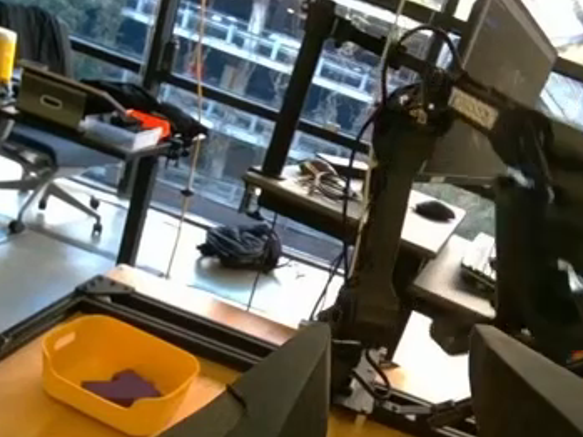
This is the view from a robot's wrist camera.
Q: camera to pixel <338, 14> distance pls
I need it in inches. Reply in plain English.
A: In camera coordinates, pixel <338, 14> has a depth of 47.0 inches.
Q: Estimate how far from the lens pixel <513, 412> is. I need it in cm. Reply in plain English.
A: In camera coordinates, pixel <513, 412> has a depth of 7.6 centimeters.
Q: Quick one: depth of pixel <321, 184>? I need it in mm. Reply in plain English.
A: The estimated depth of pixel <321, 184> from the camera is 1338 millimeters.
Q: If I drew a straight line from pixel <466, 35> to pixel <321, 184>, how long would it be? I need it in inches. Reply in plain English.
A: The vector from pixel <466, 35> to pixel <321, 184> has a length of 20.6 inches.
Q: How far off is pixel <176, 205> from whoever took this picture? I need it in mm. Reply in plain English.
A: Looking through the camera, pixel <176, 205> is about 3679 millimeters away.
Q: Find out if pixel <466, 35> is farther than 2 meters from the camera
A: No.
